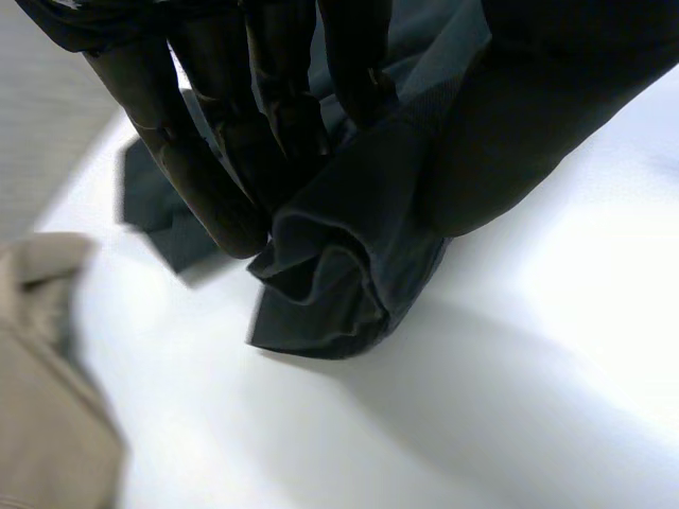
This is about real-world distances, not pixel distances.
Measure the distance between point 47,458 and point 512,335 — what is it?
27.1cm

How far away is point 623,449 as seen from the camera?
183 mm

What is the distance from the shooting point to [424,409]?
224mm

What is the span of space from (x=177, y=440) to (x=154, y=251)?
184 mm

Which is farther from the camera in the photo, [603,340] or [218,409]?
[218,409]

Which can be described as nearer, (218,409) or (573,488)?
(573,488)

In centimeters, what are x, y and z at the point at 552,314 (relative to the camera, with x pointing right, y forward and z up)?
(11.1, 21.8, -3.0)

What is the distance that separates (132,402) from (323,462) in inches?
6.64

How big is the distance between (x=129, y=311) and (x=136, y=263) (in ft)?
0.176

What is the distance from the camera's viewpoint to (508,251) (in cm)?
24.5

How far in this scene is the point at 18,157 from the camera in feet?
1.854

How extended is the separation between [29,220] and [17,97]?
16.7cm

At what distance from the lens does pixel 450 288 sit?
248 mm

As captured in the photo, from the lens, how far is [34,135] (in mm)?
570

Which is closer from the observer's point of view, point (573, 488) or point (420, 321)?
point (573, 488)

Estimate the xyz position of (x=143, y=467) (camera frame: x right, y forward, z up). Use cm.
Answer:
(-13.4, 28.2, -14.3)

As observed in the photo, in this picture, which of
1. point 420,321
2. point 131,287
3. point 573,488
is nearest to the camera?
point 573,488

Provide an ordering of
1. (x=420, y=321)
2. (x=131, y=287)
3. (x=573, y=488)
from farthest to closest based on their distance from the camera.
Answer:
1. (x=131, y=287)
2. (x=420, y=321)
3. (x=573, y=488)

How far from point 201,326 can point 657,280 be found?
296 mm

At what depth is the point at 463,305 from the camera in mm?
240

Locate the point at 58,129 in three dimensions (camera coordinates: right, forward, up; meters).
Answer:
(-0.402, 0.589, 0.183)

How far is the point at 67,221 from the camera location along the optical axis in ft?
1.715

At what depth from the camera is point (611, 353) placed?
7.84 inches
